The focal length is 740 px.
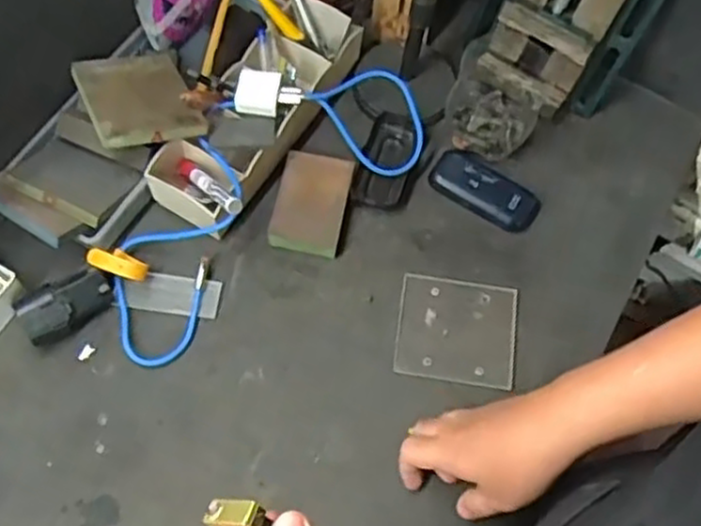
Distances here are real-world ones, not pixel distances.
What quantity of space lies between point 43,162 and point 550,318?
514 mm

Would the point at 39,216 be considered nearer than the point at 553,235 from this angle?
Yes

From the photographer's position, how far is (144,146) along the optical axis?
2.278ft

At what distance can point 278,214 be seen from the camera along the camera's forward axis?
74.4cm

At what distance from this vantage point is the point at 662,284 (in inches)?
42.92

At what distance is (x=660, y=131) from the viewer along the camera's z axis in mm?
845

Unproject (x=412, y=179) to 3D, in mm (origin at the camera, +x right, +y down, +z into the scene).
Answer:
(64, -87, 778)

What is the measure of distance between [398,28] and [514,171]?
8.14 inches

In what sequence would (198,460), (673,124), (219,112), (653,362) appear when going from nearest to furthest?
(653,362) → (198,460) → (219,112) → (673,124)

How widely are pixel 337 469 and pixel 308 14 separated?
0.48m

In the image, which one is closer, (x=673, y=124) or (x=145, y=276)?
(x=145, y=276)

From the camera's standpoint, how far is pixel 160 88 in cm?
71.1

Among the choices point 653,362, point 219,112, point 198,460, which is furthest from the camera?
point 219,112

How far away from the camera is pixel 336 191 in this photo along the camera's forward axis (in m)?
0.75

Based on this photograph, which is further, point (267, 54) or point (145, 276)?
point (267, 54)

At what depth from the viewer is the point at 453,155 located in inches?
30.79

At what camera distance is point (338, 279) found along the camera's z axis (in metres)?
0.73

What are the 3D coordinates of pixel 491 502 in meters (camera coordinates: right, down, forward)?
(0.109, 0.185, 0.574)

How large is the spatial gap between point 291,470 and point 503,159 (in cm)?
38.9

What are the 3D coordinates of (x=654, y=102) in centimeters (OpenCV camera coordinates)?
(33.9, -17.9, 84.0)

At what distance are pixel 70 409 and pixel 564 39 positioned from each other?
0.59 metres

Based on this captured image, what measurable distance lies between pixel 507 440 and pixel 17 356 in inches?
17.53

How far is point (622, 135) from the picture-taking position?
83.3 cm
